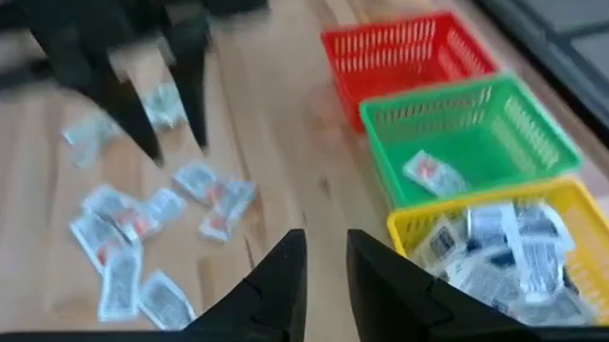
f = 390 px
the point at (172, 145) distance from lens ... 41.3 centimetres.
real distance the point at (149, 70) to the point at (45, 27) ... 27.1 centimetres.
sensor-to-point at (149, 70) distance ... 47.9 centimetres.
the point at (39, 7) depth value ... 20.4 centimetres.
the point at (372, 33) depth ... 44.5 centimetres.
straight-line distance the point at (530, 255) to the point at (70, 60) ... 32.4 centimetres.
